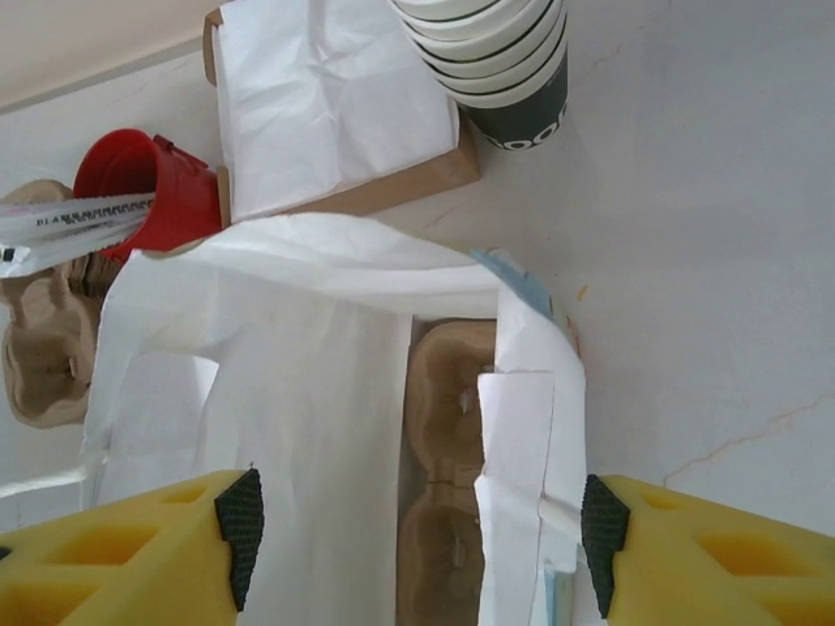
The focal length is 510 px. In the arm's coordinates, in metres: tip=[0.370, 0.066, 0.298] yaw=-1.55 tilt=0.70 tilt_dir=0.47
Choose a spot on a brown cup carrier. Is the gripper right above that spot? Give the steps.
Brown cup carrier: pixel (439, 544)
Spot straight below the gripper: (493, 458)
Error right in the picture ≈ -0.080 m
Error up in the picture ≈ -0.082 m
Picture right, in the arm's axes = (cos(yaw), sin(yaw)) = (cos(-1.55), sin(-1.55)) = (0.021, -1.000)
Picture up, in the arm's axes = (-sin(yaw), cos(yaw)) = (1.000, 0.021)
Move = error right × picture right + error up × picture up = -0.080 × (0.021, -1.000) + (-0.082) × (1.000, 0.021) = (-0.084, 0.078) m
Goal = tip + move = (0.370, 0.066) + (-0.084, 0.078) = (0.286, 0.144) m
Distance to move = √((-0.084)² + 0.078²) = 0.115 m
Lined up (within 0.02 m)? 0.115 ≥ 0.02, so no
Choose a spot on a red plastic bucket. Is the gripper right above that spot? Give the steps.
Red plastic bucket: pixel (128, 162)
Spot straight below the gripper: (493, 458)
Error right in the picture ≈ -0.333 m
Error up in the picture ≈ 0.207 m
Picture right, in the arm's axes = (cos(yaw), sin(yaw)) = (cos(-1.55), sin(-1.55)) = (0.021, -1.000)
Picture up, in the arm's axes = (-sin(yaw), cos(yaw)) = (1.000, 0.021)
Move = error right × picture right + error up × picture up = -0.333 × (0.021, -1.000) + 0.207 × (1.000, 0.021) = (0.200, 0.337) m
Goal = tip + move = (0.370, 0.066) + (0.200, 0.337) = (0.570, 0.403) m
Distance to move = √(0.200² + 0.337²) = 0.392 m
Lined up (within 0.02 m)? 0.392 ≥ 0.02, so no
